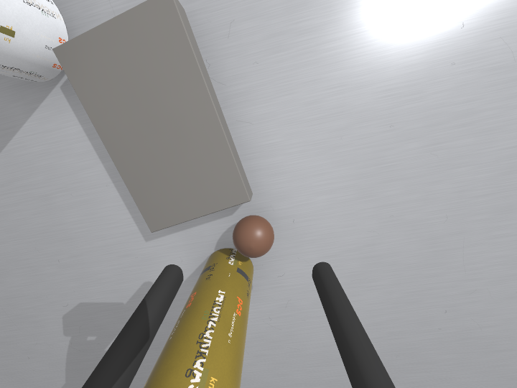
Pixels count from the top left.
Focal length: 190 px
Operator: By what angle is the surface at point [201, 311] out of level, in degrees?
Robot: 90
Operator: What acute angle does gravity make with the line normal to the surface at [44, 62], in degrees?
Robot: 90
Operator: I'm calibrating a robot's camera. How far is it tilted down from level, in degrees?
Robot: 74
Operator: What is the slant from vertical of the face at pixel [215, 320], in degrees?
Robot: 0
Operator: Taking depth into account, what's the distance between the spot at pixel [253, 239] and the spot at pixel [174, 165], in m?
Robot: 0.092
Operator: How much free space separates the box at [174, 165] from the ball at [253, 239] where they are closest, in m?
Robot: 0.015
